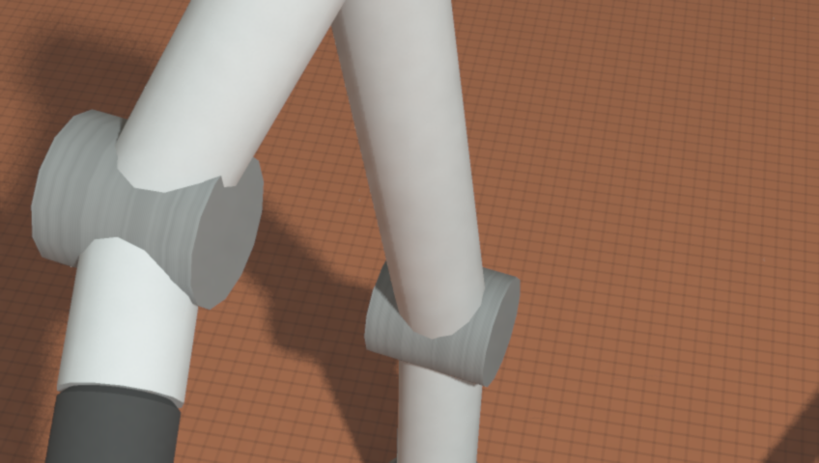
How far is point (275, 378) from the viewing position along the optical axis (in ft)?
3.259

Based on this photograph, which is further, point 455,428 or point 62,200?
point 455,428

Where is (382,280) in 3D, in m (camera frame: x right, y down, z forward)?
(-0.013, 0.024, 0.758)

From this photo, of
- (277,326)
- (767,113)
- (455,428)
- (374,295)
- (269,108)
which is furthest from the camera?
(767,113)

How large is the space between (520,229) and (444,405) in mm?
325

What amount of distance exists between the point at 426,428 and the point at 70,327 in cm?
31.5

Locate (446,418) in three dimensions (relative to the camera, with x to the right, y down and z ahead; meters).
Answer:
(0.020, 0.099, 0.800)

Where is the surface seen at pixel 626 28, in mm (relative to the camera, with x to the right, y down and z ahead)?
(182, -171, 1274)

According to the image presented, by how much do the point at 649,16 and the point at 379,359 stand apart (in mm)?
446

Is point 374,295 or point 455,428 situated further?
point 455,428

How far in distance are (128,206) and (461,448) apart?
1.139ft

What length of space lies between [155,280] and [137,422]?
0.163 feet

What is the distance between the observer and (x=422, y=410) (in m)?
0.799

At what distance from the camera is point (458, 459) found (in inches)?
32.65

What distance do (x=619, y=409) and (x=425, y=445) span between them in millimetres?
206

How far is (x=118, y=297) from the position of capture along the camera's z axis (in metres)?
0.521

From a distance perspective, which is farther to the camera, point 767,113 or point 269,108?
point 767,113

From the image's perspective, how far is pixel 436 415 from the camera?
79.9 centimetres

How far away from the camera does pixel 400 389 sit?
2.648ft

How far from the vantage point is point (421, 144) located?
59.4 cm

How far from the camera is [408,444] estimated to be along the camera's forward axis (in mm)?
827

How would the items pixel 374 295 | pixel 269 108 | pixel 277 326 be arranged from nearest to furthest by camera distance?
pixel 269 108 < pixel 374 295 < pixel 277 326

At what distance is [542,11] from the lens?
1.289 meters
